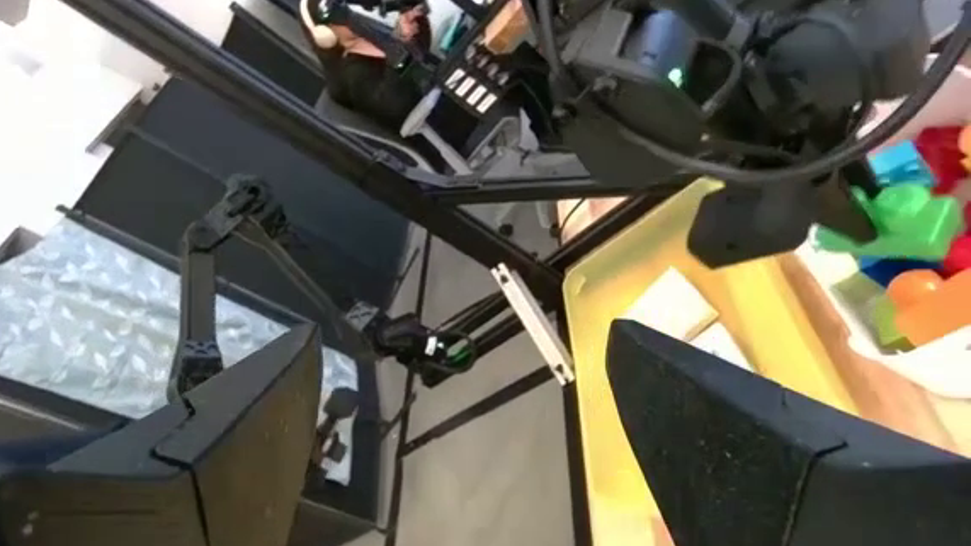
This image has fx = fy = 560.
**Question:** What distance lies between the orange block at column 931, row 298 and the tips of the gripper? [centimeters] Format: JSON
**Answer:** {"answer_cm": 34.8}

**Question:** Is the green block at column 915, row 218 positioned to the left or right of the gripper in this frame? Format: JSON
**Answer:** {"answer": "right"}

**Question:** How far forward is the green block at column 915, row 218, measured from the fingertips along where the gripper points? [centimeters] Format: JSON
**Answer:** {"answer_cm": 21.9}

